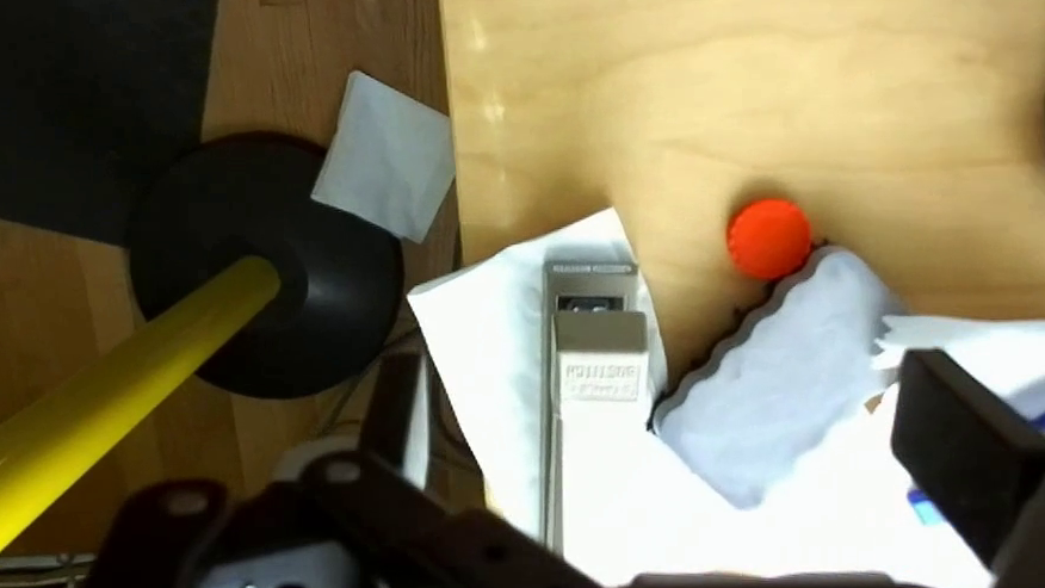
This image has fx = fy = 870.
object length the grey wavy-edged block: 10.0 centimetres
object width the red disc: 3.2 centimetres
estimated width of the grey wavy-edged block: 5.3 centimetres
